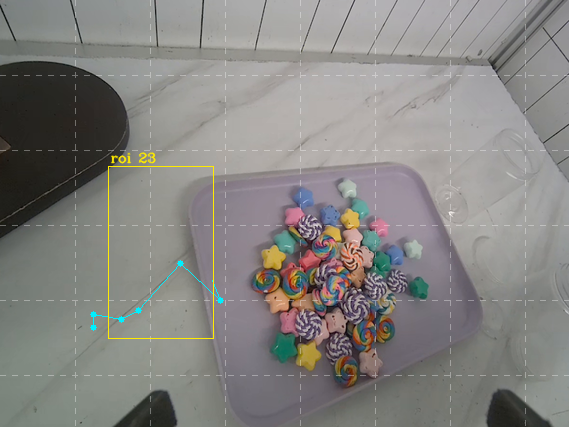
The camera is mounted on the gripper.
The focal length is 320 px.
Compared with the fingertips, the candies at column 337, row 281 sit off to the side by 1.2 cm right.
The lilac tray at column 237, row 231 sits 23.9 cm from the gripper's fingertips.
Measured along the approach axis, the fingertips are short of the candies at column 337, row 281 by 18.7 cm.
